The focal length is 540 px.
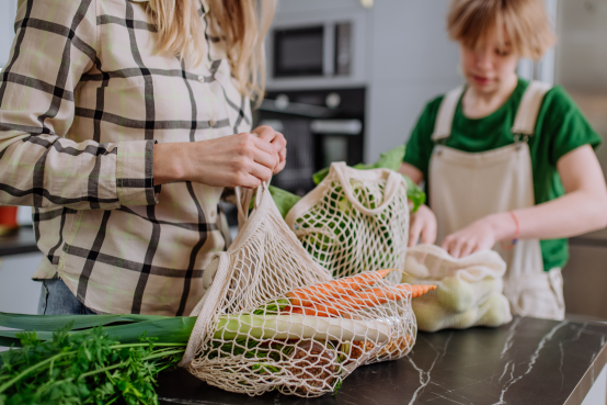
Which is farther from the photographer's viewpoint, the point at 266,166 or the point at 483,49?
the point at 483,49

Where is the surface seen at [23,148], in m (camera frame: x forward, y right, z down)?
(0.64, -0.33, -0.06)

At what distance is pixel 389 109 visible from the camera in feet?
9.19

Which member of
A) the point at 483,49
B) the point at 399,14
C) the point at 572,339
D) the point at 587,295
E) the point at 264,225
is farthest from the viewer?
the point at 399,14

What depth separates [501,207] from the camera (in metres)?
1.49

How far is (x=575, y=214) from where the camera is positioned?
3.96 feet

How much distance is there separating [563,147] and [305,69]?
6.21 feet

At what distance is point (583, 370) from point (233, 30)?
761mm

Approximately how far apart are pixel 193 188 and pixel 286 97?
2335 millimetres

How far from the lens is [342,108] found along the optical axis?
2.94 m

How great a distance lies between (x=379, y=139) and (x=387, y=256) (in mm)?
2079

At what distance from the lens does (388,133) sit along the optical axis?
2.81m

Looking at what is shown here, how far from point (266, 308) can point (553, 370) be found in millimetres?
420

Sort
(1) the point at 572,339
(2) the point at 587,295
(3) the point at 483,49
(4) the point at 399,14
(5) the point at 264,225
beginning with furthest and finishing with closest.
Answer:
(4) the point at 399,14 > (2) the point at 587,295 > (3) the point at 483,49 > (1) the point at 572,339 > (5) the point at 264,225

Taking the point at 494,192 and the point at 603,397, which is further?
the point at 494,192

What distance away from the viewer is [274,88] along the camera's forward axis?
10.1 feet

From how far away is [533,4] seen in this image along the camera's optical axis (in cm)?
135

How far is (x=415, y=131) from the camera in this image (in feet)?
5.40

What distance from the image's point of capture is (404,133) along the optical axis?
2.79 metres

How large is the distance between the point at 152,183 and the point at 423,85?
2279mm

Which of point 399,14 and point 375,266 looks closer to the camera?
point 375,266

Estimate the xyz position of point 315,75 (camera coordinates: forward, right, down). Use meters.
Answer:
(2.98, 0.06, -0.70)

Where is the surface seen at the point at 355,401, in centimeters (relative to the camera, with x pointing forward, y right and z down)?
(62, 6, 23)
